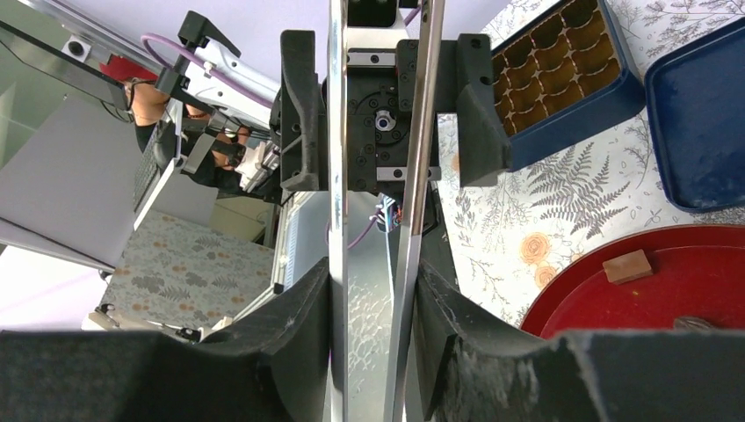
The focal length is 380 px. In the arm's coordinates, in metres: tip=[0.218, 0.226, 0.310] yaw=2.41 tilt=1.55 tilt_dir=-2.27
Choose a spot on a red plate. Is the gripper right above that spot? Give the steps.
Red plate: at (694, 287)
Where the gripper would land: (657, 387)
Error right in the picture ≈ 0.056 m
Error up in the picture ≈ 0.066 m
Picture right, in the arm's axes = (cos(yaw), sin(yaw)) = (cos(2.41), sin(2.41)) = (-0.744, 0.668)
Picture up, in the arm's axes = (-sin(yaw), cos(yaw)) = (-0.668, -0.744)
Move = error right × picture right + error up × picture up = 0.056 × (-0.744, 0.668) + 0.066 × (-0.668, -0.744) = (-0.086, -0.012) m
Goal = tip + move = (0.218, 0.226) + (-0.086, -0.012) = (0.132, 0.214) m
Length of the move = √((-0.086)² + (-0.012)²) = 0.087 m
Lined up (within 0.02 m)? 0.087 ≥ 0.02, so no
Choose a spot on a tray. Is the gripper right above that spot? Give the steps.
Tray: at (694, 81)
Where the gripper would land: (657, 387)
Error right in the picture ≈ 0.142 m
Error up in the picture ≈ 0.261 m
Picture right, in the arm's axes = (cos(yaw), sin(yaw)) = (cos(2.41), sin(2.41)) = (-0.744, 0.668)
Picture up, in the arm's axes = (-sin(yaw), cos(yaw)) = (-0.668, -0.744)
Move = error right × picture right + error up × picture up = 0.142 × (-0.744, 0.668) + 0.261 × (-0.668, -0.744) = (-0.280, -0.099) m
Goal = tip + move = (0.218, 0.226) + (-0.280, -0.099) = (-0.062, 0.127) m
Length of the move = √((-0.280)² + (-0.099)²) = 0.297 m
Lined up (within 0.02 m)? 0.297 ≥ 0.02, so no
